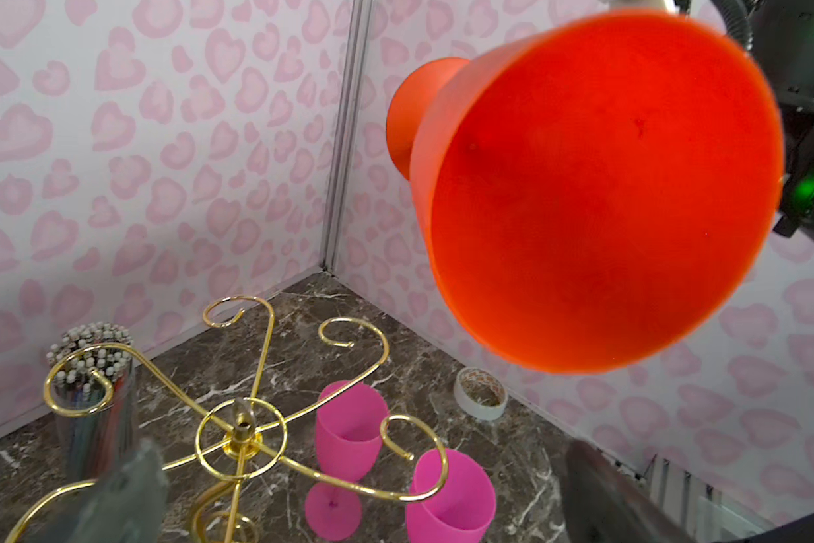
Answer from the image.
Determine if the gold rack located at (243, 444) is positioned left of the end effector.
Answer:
Yes.
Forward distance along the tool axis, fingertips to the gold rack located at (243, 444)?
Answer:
12.8 cm.
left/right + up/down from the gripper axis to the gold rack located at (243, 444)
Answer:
Left 6.8 cm; down 16.0 cm.
